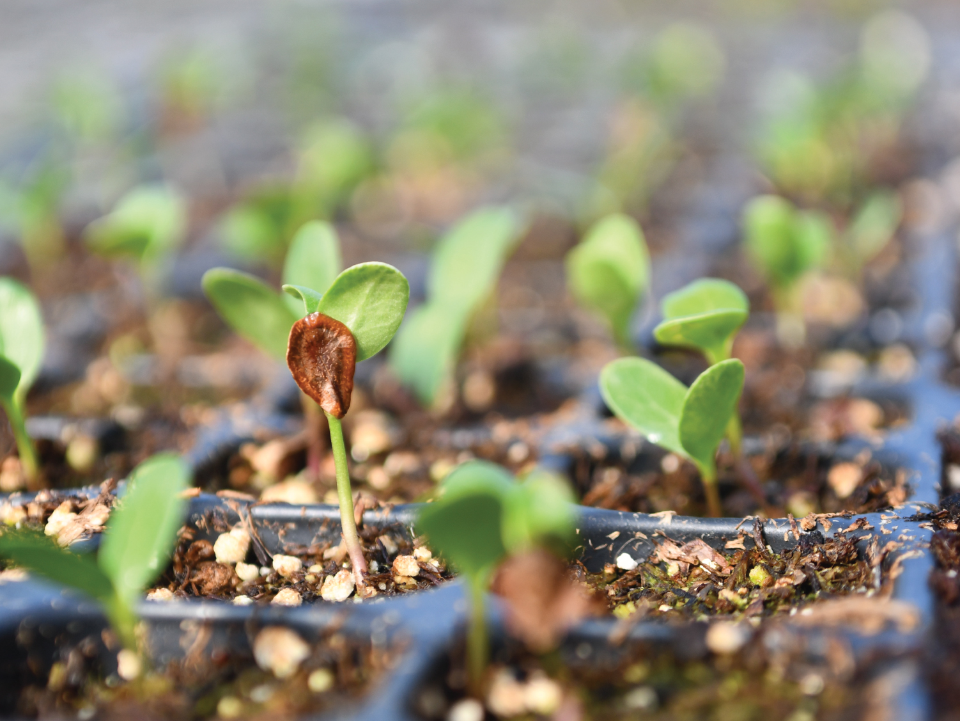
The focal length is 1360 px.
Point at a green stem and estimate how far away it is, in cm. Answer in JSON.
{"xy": [346, 503], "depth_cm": 15.5}
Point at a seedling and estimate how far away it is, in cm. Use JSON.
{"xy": [321, 336], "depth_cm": 14.7}
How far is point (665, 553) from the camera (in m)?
0.157
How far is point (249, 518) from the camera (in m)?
0.168
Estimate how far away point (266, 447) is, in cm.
19.3
